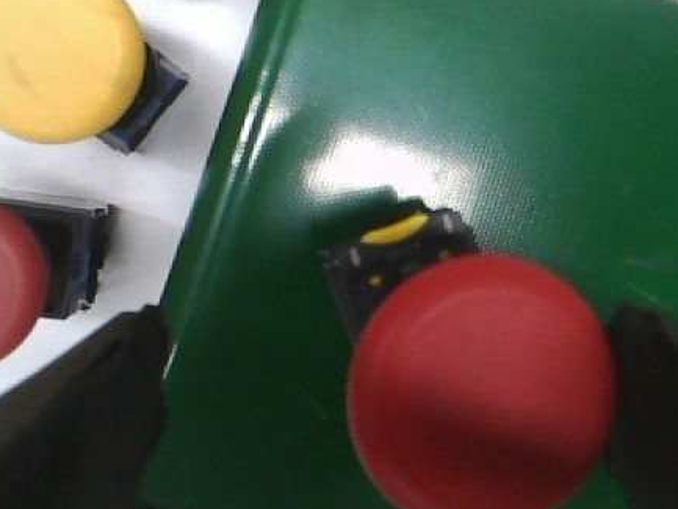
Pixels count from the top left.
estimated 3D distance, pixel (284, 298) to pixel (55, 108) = 0.064 m.
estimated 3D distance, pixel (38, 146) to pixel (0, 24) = 0.080 m.
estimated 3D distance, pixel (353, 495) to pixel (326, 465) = 0.010 m.
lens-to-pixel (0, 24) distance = 0.161 m.
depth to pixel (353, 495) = 0.186 m.
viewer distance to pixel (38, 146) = 0.237 m.
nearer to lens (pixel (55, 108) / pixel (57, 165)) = Pixel (55, 108).
